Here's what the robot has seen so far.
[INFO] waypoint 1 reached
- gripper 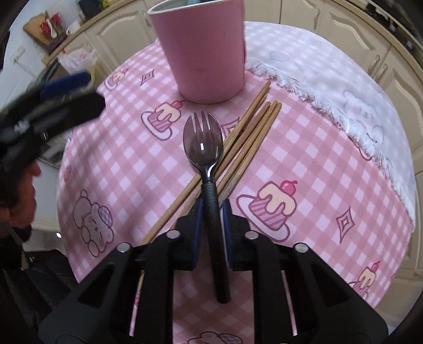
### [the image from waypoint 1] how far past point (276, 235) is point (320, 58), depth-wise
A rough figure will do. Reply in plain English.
Subtracting the depth of point (276, 235) from that of point (320, 58) gives 6 centimetres.

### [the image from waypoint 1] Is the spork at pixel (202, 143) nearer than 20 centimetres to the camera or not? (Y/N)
Y

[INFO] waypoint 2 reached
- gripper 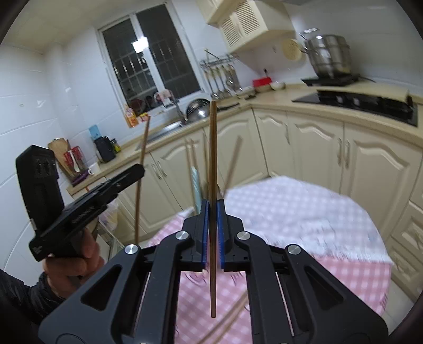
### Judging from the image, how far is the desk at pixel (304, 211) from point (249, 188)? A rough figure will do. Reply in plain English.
Taking depth into account, the desk at pixel (304, 211) and point (249, 188) are 19 centimetres apart.

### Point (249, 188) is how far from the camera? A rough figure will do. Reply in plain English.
The camera sees point (249, 188) at a depth of 47 centimetres.

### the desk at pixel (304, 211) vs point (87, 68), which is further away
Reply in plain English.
Between the desk at pixel (304, 211) and point (87, 68), the object deeper in the scene is point (87, 68).

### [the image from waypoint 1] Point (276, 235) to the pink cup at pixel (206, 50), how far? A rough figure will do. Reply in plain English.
A straight line from point (276, 235) to the pink cup at pixel (206, 50) would be 16 centimetres long.

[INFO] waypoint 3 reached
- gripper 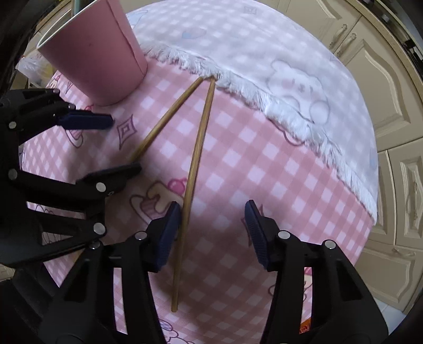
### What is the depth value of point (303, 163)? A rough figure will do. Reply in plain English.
Point (303, 163) appears at a camera distance of 13 centimetres.

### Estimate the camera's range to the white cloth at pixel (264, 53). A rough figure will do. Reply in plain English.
In camera coordinates, the white cloth at pixel (264, 53) has a depth of 15 centimetres.

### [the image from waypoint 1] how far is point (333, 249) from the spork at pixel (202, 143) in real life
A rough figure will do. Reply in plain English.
The distance of the spork at pixel (202, 143) from point (333, 249) is about 15 centimetres.

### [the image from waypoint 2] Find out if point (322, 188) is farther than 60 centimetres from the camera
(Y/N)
N

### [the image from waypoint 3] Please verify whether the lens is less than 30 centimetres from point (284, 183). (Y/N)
Y

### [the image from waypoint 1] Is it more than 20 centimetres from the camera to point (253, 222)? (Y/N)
N

